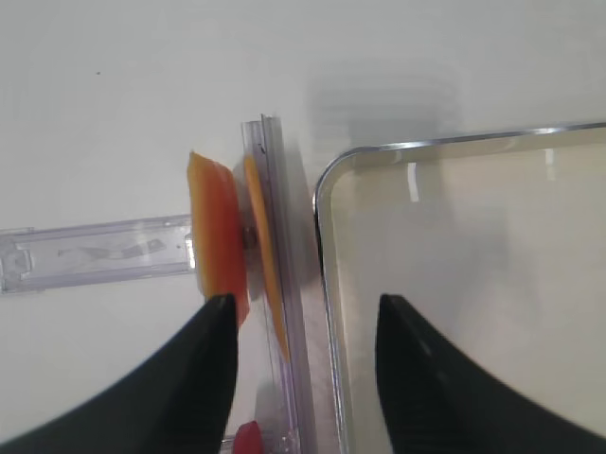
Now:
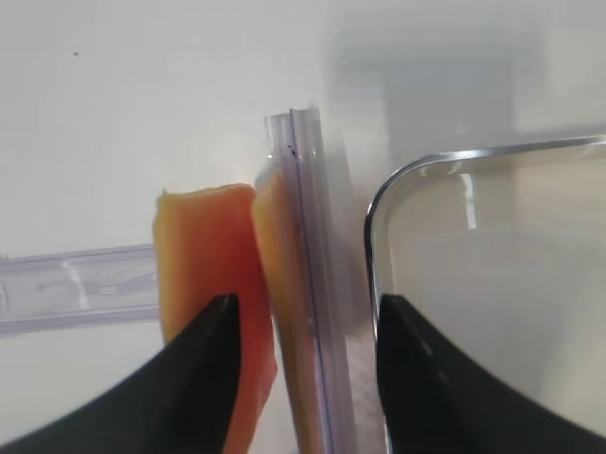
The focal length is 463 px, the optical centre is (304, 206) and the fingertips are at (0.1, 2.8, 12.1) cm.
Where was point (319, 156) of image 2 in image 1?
[281, 152]
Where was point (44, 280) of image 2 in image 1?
[63, 247]
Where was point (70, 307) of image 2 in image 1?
[84, 269]
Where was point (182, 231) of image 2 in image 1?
[204, 186]
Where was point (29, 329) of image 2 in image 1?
[48, 288]
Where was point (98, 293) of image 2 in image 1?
[107, 257]
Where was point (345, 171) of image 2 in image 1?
[299, 164]
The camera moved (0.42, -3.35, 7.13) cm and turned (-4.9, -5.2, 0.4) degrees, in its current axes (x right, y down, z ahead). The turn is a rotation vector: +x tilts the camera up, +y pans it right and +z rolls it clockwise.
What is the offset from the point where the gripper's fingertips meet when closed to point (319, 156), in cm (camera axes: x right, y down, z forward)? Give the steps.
Match in image 1: (281, 152)
Lens distortion: small
Corrected for the turn = (281, 152) rotated by (4.9, 5.2, -0.4) degrees = (323, 111)
Disparity in y = 111 − 156 = -45 px
Pixels from centre = 111 − 206 = -95 px
Depth = (focal length × move down − pixels from centre × move ahead) / disparity = (463 × (-3.35) − (-95) × 7.13) / (-45) = (-1551.05 − (-677.35)) / (-45) = -873.7 / (-45) = 19.4 cm
Right of the camera = (x − centre x) × depth / focal length = (319 − 304) × 19.4 / 463 = 0.6 cm
Down from the camera = (y − centre y) × depth / focal length = (156 − 206) × 19.4 / 463 = -2.1 cm
From the fingertips = (right, down, depth) − fingertips = (0.6, -2.1, 19.4) − (0.1, 2.8, 12.1) = (0.5, -4.9, 7.3) cm
Between the fingers? no
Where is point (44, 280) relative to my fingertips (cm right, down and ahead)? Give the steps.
Match in image 1: (63, 247)
Lens distortion: small
Corrected for the turn = (63, 247) rotated by (4.9, 5.2, -0.4) degrees = (115, 208)
Disparity in y = 208 − 280 = -72 px
Pixels from centre = 208 − 206 = 2 px
Depth = (focal length × move down − pixels from centre × move ahead) / disparity = (463 × (-3.35) − 2 × 7.13) / (-72) = (-1551.05 − 14.26) / (-72) = -1565.31 / (-72) = 21.7 cm
Right of the camera ≈ -12.0 cm
Down from the camera ≈ 3.4 cm
From the fingertips = (right, down, depth) − fingertips = (-12.0, 3.4, 21.7) − (0.1, 2.8, 12.1) = (-12.1, 0.6, 9.6) cm
Between the fingers? no
